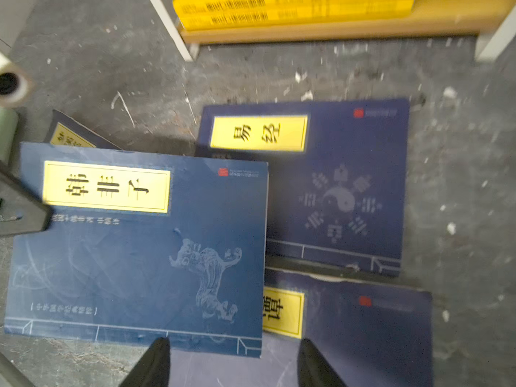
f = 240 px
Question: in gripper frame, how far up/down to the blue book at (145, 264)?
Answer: 25 millimeters down

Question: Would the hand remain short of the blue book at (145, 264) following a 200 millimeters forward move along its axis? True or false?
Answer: false

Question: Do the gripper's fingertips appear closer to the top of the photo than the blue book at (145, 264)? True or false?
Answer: false

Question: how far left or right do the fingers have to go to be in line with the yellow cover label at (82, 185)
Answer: 108 millimeters to the left

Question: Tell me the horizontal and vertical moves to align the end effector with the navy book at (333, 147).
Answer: 89 millimeters to the right / 38 millimeters up

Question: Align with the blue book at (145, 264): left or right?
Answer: left

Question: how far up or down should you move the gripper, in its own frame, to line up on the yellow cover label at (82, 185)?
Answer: 21 millimeters up

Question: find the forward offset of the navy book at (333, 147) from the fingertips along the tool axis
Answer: 146 millimeters

